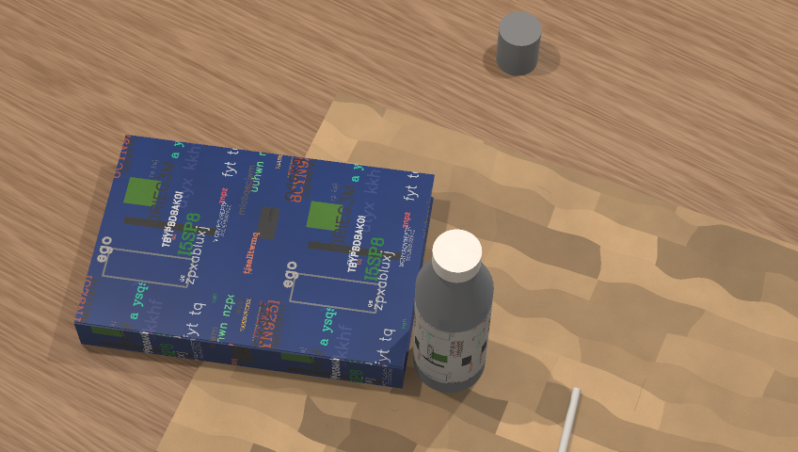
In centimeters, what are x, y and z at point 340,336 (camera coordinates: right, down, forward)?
(-3.9, 7.4, 113.0)

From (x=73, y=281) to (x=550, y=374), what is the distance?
338 mm

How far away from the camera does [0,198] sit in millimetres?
1221

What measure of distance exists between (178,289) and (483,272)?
224 mm

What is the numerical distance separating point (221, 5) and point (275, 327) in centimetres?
30.2

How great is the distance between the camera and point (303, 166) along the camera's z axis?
3.928 ft

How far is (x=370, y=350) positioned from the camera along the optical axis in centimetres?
112.5

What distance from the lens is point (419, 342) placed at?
1.11 meters

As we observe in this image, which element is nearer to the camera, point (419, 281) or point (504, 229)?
point (419, 281)

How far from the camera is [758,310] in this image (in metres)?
1.18

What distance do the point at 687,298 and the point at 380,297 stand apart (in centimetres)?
21.7

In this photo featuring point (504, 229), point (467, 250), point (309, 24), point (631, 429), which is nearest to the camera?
point (467, 250)

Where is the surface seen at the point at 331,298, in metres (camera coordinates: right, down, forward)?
(-0.045, 0.049, 1.144)

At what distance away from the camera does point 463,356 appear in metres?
1.10

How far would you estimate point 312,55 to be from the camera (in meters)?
1.29

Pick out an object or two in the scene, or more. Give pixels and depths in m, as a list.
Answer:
- bottle (452,314): 1.050 m

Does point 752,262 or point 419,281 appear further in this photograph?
point 752,262

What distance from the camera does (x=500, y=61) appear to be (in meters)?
1.27
